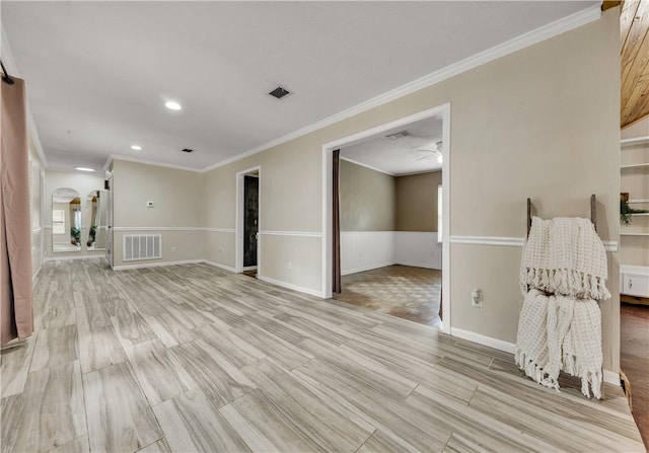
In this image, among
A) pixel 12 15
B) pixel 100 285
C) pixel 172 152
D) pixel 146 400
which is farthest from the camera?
pixel 172 152

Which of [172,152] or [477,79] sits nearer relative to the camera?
[477,79]

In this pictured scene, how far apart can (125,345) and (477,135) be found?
3.58 meters

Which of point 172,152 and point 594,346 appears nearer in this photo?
point 594,346

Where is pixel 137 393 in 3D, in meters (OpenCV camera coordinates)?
(-1.14, 1.02, 1.49)

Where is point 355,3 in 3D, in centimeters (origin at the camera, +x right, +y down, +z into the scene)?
(21, -150, 164)

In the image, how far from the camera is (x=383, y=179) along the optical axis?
667cm

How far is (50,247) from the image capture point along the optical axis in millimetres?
6516

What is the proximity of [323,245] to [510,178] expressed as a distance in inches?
88.8

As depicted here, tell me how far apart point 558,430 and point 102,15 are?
3.78 m

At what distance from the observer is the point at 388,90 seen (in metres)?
2.71

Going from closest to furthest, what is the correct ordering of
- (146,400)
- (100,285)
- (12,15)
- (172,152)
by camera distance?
(146,400), (12,15), (100,285), (172,152)

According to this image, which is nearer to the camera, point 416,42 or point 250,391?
point 250,391

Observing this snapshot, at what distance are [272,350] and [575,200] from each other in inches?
101

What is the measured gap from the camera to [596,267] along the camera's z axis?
5.05 ft

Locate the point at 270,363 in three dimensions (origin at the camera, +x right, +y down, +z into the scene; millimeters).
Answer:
(-406, 1025, 1832)

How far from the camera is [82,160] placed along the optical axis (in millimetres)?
5816

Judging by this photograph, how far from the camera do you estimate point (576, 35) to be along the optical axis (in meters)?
1.76

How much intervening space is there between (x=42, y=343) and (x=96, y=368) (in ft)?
2.87

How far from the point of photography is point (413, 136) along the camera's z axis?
13.1 ft

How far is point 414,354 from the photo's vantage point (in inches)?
77.7

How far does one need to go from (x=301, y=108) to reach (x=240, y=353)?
9.26ft

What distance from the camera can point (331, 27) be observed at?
1.85 metres
